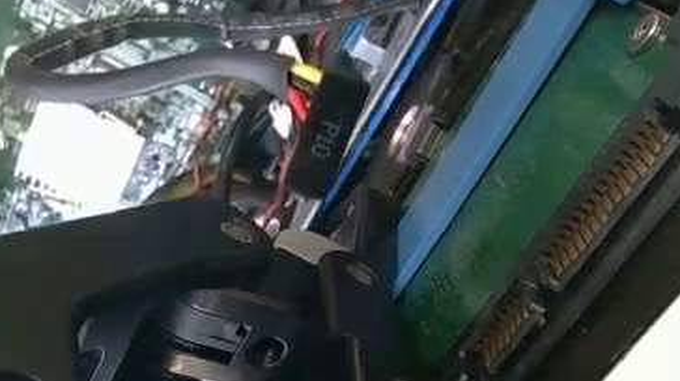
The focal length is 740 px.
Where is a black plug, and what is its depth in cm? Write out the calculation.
Pixel: (322, 135)
Edge pixels: (303, 194), (349, 68)
Size in the image = sqrt((349 - 303)**2 + (194 - 68)**2) = 134 px
True size ~ 2.3 cm
Distance from the camera = focal length * true size / size in the image = 740 * 2.3 / 134 = 12.7 cm
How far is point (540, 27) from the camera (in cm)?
11.9
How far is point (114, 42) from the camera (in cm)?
16.1
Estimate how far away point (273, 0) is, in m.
0.298
